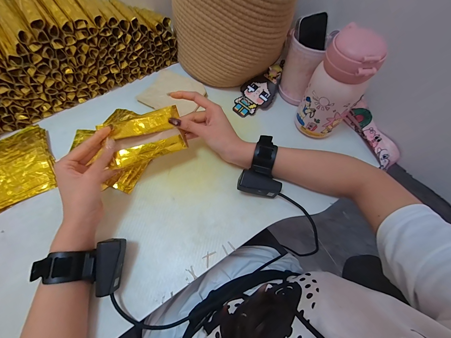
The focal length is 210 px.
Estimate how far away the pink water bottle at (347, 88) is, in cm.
35.3
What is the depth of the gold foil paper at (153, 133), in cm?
33.9
